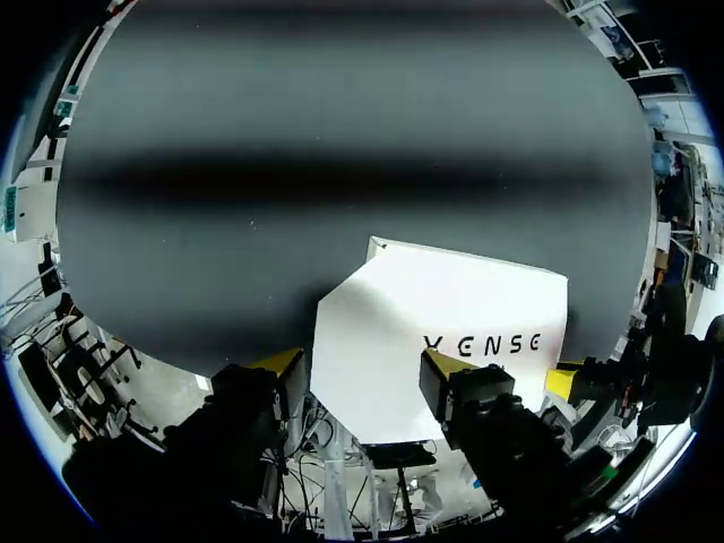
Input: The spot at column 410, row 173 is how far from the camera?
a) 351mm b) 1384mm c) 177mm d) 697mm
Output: c
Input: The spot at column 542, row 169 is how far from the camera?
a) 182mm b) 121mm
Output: a
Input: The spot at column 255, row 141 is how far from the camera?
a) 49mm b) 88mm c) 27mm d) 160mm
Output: d
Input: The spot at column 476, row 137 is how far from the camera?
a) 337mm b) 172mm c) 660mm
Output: b
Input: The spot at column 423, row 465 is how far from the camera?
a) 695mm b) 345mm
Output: a
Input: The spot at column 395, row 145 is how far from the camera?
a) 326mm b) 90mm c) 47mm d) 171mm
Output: d
